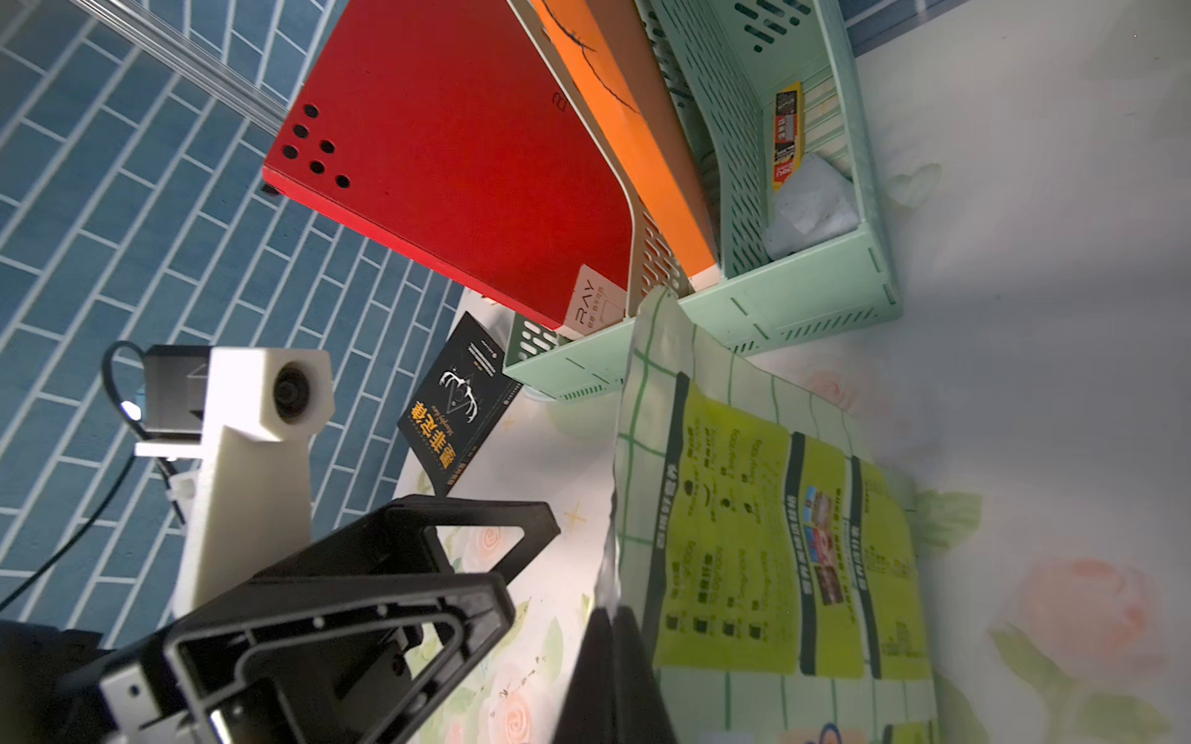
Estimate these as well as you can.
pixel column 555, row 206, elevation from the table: 14 cm
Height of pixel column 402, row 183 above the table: 25 cm
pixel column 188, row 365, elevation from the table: 30 cm
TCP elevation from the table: 22 cm
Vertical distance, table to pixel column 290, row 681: 26 cm
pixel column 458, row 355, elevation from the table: 5 cm
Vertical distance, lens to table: 30 cm
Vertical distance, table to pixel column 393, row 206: 25 cm
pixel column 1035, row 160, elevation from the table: 0 cm
